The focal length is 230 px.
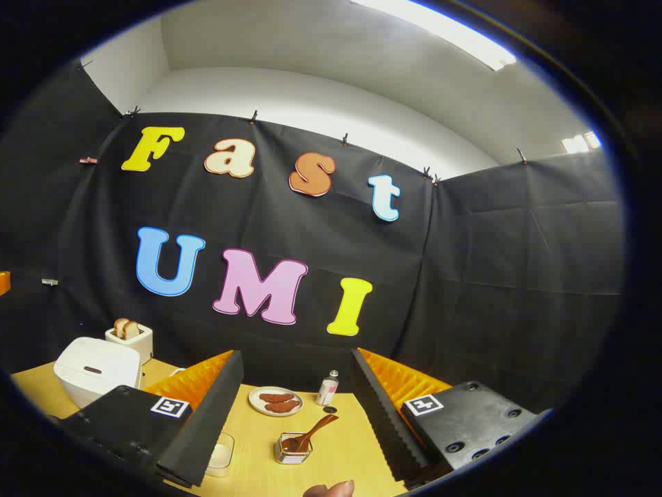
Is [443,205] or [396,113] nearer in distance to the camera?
[443,205]

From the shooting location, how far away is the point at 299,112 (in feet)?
4.054

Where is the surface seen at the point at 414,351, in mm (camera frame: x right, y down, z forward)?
(434, 564, 937)

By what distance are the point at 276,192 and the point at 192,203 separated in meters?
0.397

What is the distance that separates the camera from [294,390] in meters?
0.828

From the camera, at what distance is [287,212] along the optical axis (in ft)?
3.152

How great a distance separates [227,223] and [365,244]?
647mm

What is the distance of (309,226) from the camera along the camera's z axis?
38.72 inches

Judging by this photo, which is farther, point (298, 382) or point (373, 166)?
point (373, 166)

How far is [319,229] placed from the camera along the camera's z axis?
99.6 centimetres

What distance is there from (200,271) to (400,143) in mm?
1626

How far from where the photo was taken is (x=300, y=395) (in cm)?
69.2

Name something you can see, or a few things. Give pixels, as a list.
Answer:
- chopstick holder (291,449)

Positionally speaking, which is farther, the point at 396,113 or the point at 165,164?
the point at 396,113

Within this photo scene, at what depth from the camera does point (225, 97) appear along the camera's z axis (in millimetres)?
979

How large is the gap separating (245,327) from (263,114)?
1367mm

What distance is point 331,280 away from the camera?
96.7 cm

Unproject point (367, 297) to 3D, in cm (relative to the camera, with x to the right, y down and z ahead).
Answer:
(17.8, 25.9, 100.7)
